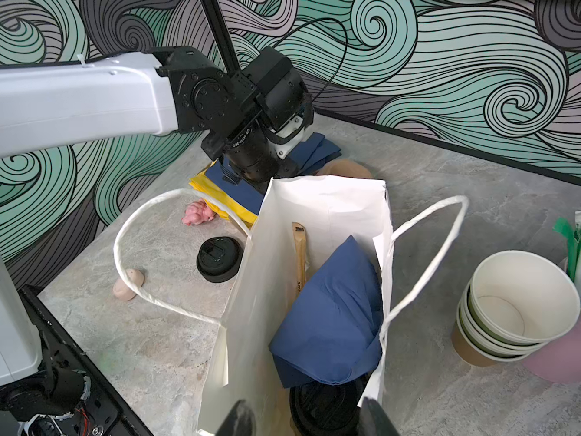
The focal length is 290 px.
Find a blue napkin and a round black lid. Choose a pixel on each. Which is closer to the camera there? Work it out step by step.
Blue napkin: pixel (324, 347), depth ≈ 26.0 cm
Round black lid: pixel (220, 251), depth ≈ 56.2 cm
Depths: 26.0 < 56.2
Answer: blue napkin
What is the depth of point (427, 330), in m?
0.445
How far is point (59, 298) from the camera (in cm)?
61.5
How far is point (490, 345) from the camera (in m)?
0.310
